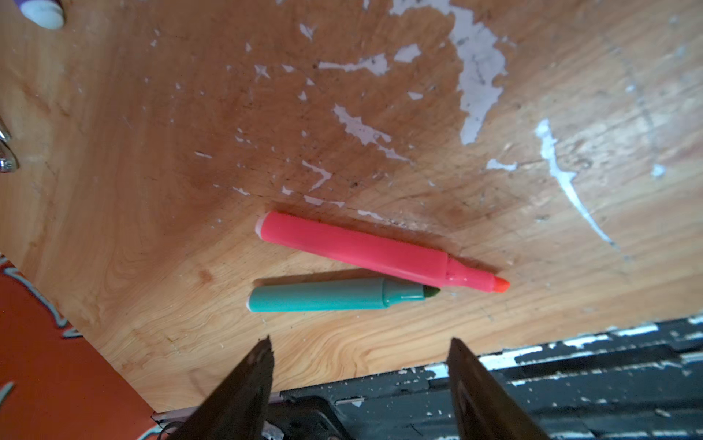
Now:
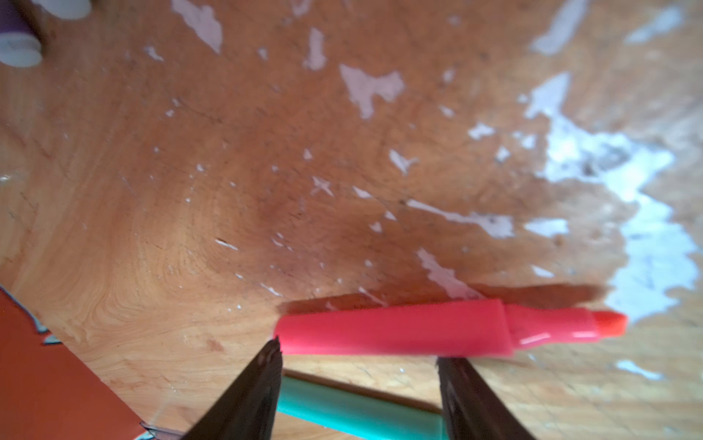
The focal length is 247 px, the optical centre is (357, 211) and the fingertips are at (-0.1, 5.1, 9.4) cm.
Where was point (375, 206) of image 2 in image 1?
[299, 76]
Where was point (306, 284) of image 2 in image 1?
[265, 173]
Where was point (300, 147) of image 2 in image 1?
[242, 42]
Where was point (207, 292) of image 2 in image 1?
[193, 214]
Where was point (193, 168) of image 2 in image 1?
[173, 88]
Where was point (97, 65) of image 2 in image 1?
[102, 17]
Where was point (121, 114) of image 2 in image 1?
[119, 56]
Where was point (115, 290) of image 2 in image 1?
[122, 243]
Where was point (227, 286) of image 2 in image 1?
[208, 201]
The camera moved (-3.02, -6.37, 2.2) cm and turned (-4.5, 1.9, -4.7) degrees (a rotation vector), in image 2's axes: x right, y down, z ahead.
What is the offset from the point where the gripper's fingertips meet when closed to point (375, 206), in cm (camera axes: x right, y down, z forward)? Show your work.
Same point in image 1: (299, 76)
Lens distortion: small, but non-square pixels can throw off triangulation
Depth ≈ 8.0 cm
Right of the camera = (x - centre x) * depth / focal length = (375 - 357) * 8.0 / 247 = 0.6 cm
Down from the camera = (y - centre y) * depth / focal length = (206 - 211) * 8.0 / 247 = -0.2 cm
Offset = (right, down, depth) - fingertips = (0.6, -0.2, 8.0) - (-0.1, 5.1, 9.4) = (0.7, -5.3, -1.4) cm
Would the fingertips close on that exact spot? no
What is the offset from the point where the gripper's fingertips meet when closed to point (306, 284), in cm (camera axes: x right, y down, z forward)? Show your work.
Same point in image 1: (265, 173)
Lens distortion: small
Corrected for the turn = (265, 173) rotated by (4.5, -1.9, 4.7) degrees = (258, 144)
Parallax in y = 144 - 284 = -140 px
Pixels from centre = 144 - 211 = -67 px
Depth = (focal length * move down - pixels from centre * move ahead) / parallax = (247 * (-6.37) - (-67) * 2.2) / (-140) = (-1573.39 - (-147.4)) / (-140) = -1425.99 / (-140) = 10.2 cm
Right of the camera ≈ -2.1 cm
Down from the camera ≈ 2.8 cm
Offset = (right, down, depth) - fingertips = (-2.1, 2.8, 10.2) - (-0.1, 5.1, 9.4) = (-2.0, -2.3, 0.8) cm
Would the fingertips close on that exact spot? no
